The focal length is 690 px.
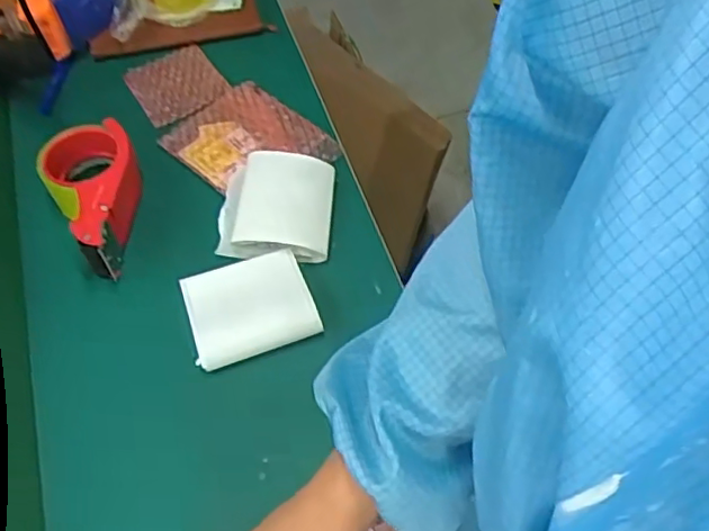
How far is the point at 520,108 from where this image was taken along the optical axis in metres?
0.298

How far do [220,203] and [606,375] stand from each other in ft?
1.903

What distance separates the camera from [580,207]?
23.3 centimetres

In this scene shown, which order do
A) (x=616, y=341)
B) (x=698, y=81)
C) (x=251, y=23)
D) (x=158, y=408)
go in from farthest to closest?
(x=251, y=23) → (x=158, y=408) → (x=616, y=341) → (x=698, y=81)

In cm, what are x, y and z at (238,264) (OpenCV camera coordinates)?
(-11.5, -0.1, 68.2)

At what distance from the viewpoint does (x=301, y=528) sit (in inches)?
15.39

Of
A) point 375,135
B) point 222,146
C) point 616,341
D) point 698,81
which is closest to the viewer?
point 698,81

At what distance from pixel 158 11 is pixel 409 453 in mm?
741

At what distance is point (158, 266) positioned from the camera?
68.2 centimetres

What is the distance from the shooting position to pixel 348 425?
0.374m

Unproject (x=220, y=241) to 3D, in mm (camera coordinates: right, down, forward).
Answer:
(-137, -25, 707)

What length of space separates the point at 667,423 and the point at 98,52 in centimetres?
86.1

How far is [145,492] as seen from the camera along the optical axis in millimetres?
584

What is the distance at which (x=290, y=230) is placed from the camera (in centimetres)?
69.3

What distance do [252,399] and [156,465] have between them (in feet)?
0.316

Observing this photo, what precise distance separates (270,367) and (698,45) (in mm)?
498

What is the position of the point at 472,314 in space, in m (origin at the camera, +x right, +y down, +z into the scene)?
(0.065, 0.027, 0.380)

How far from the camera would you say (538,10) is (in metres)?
0.273

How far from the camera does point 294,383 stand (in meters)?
0.625

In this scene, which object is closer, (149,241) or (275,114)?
(149,241)

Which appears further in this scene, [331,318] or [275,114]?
[275,114]

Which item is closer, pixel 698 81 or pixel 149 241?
pixel 698 81

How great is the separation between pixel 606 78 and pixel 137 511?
505 millimetres
